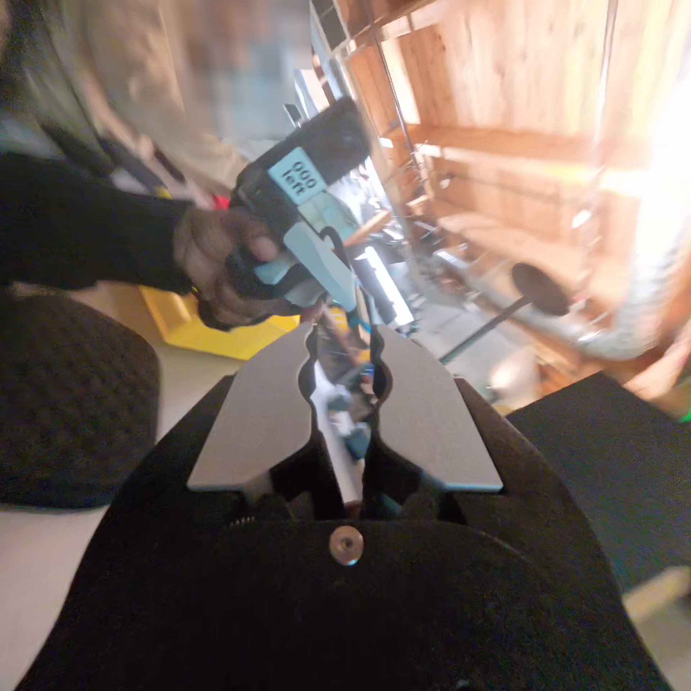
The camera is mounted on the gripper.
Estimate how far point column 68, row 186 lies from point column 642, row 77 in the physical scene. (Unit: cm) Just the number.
328.7
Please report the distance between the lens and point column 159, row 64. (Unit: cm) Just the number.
62.5
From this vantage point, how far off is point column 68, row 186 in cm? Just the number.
18.5
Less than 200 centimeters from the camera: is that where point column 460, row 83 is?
no
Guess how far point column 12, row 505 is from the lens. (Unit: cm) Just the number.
16.2
